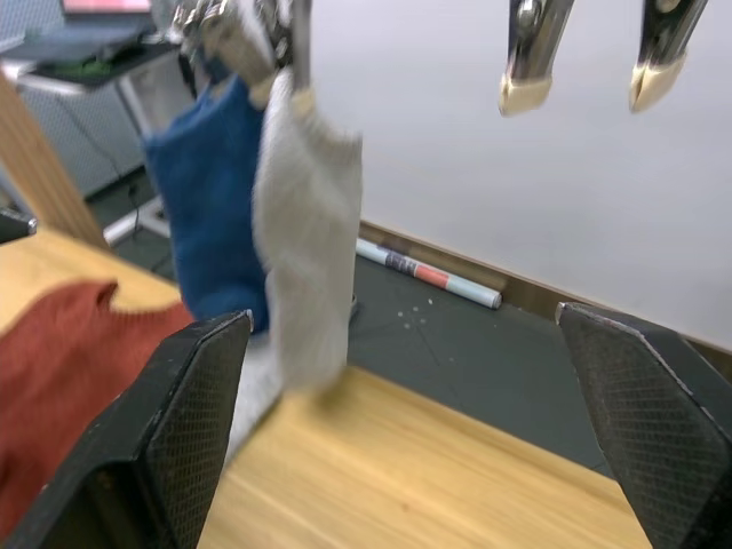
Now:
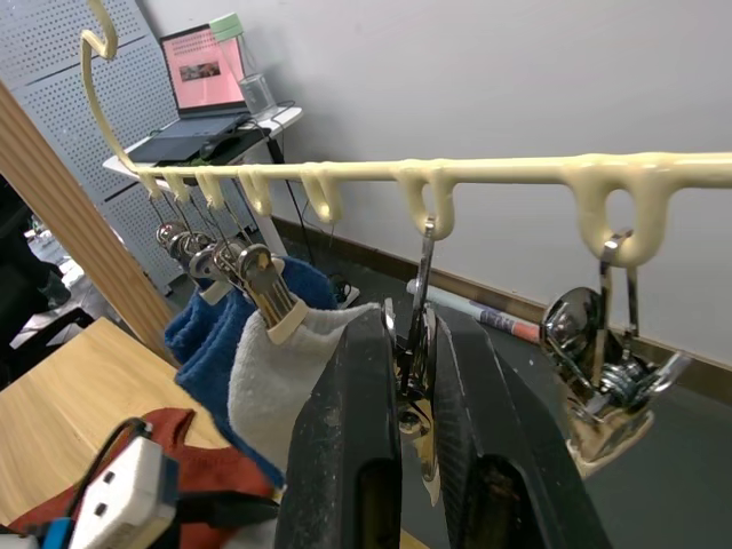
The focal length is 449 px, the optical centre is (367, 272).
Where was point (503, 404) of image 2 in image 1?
on the gripper
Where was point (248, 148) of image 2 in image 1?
[155, 59]
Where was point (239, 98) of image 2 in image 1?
[140, 8]
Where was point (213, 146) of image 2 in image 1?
[112, 52]
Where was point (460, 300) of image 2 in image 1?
[368, 245]
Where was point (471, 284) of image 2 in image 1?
[378, 228]
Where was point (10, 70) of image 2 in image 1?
out of view
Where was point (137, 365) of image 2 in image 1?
[41, 246]
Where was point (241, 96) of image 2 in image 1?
[146, 6]
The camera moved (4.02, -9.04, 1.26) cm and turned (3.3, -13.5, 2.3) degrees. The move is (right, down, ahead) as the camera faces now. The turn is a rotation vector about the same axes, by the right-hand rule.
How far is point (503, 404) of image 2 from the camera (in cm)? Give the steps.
Same point in image 1: it moves with the camera, so can't triangulate
Depth by eye ≈ 6.7 cm
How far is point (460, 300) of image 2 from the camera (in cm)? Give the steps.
Same point in image 1: (368, 245)
Lens distortion: small
Without the rotation = (368, 245) rotated by (-3.3, 13.5, -2.3) degrees = (475, 268)
Disparity in y = 268 − 300 = -32 px
Pixels from centre = 268 − 272 = -4 px
Depth = (focal length × move down − pixels from centre × move ahead) ÷ disparity = (449 × (-9.04) − (-4) × 1.26) ÷ (-32) = (-4058.96 − (-5.04)) ÷ (-32) = -4053.92 ÷ (-32) = 126.7 cm
